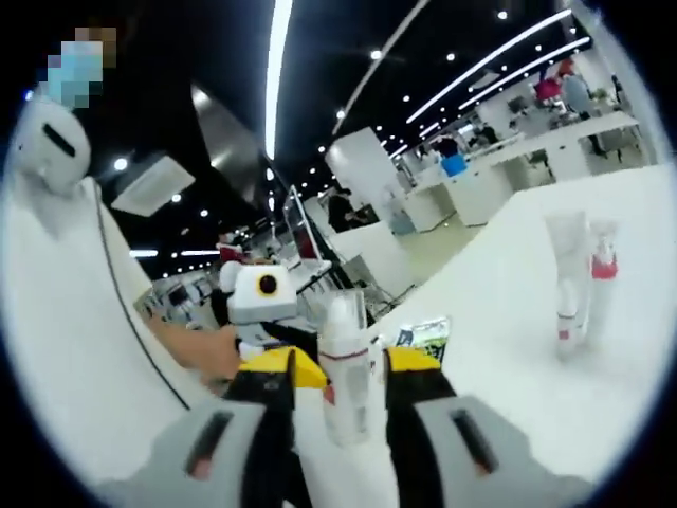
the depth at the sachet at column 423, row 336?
15.8 inches

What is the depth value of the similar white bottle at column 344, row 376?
4.6 inches

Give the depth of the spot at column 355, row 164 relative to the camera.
170.8 inches

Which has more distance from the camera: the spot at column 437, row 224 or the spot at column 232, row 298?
the spot at column 437, row 224

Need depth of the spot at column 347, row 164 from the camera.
171.7 inches

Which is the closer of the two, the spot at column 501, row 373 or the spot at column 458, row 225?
the spot at column 501, row 373

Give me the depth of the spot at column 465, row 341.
12.7 inches

